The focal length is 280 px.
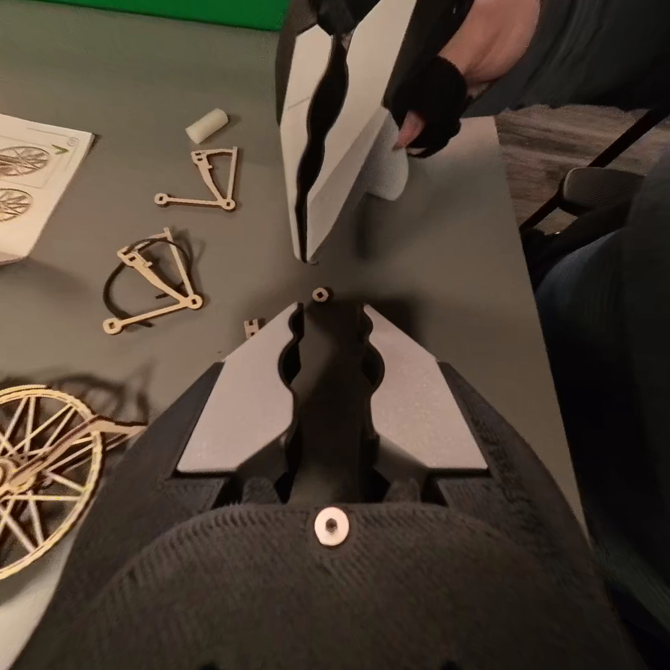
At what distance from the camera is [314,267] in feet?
0.549

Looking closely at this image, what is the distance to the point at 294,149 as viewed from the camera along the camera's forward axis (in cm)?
12.8

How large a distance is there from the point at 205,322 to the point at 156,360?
3.0 cm

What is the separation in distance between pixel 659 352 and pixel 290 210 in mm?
200

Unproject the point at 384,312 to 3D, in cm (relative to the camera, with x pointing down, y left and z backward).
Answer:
(-1.3, -2.9, -16.5)

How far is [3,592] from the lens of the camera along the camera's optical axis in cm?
10.6

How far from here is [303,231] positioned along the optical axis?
131mm

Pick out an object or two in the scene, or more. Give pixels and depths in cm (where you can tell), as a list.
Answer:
- white cylinder (207,123): 18.0 cm
- booklet (32,181): 16.0 cm
- black band (106,293)
- small round wooden washer (322,293): 16.2 cm
- spoked wheel (36,471): 10.2 cm

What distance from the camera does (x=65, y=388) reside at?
0.130 metres

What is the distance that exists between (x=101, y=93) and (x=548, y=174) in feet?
5.488

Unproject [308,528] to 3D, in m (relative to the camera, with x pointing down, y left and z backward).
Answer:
(0.034, 0.005, -0.050)

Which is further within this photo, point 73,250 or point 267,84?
point 267,84

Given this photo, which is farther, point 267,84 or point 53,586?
point 267,84

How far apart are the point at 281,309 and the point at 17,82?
0.742ft

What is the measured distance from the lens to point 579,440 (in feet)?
0.600

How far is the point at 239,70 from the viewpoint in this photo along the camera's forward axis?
0.209 meters

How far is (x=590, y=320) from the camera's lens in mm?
193

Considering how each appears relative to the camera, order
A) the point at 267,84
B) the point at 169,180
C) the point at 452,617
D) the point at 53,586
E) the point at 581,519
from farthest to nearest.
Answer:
the point at 267,84
the point at 169,180
the point at 581,519
the point at 53,586
the point at 452,617
